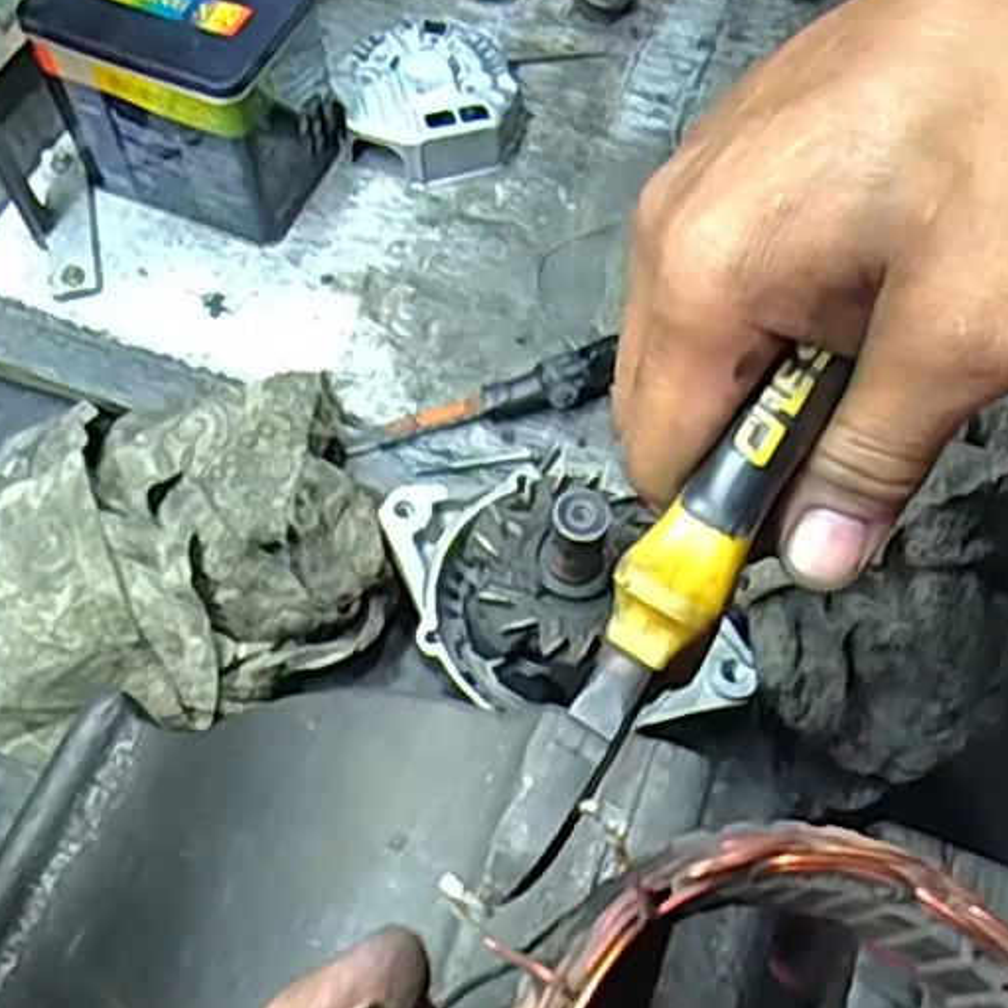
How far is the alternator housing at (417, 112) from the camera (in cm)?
69.3
